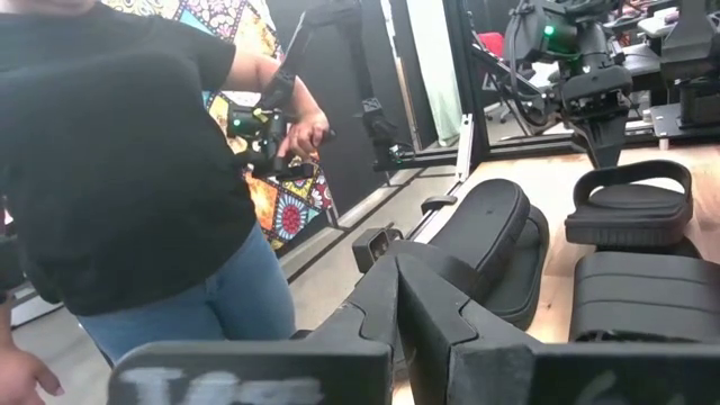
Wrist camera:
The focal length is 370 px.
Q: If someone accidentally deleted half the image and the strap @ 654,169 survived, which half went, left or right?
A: left
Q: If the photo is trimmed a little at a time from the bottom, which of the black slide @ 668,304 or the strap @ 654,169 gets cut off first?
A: the black slide
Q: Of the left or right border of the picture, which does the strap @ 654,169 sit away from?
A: left
